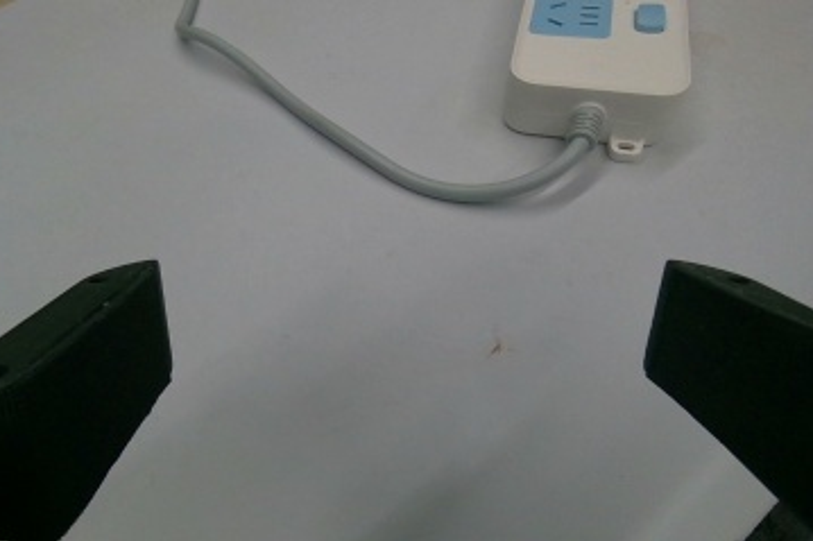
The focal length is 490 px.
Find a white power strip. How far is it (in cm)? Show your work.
Pixel: (603, 55)
Edges: (510, 80), (689, 80)
Size in the image = 689 − 510 = 179 px
True size ≈ 7.0 cm
Depth = focal length × true size ÷ size in the image = 490 × 7.0 ÷ 179 = 19.2 cm
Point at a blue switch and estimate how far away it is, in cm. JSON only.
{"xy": [653, 28], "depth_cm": 21.1}
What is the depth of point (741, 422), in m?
0.08
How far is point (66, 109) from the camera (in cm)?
28.1
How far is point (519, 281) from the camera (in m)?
0.19
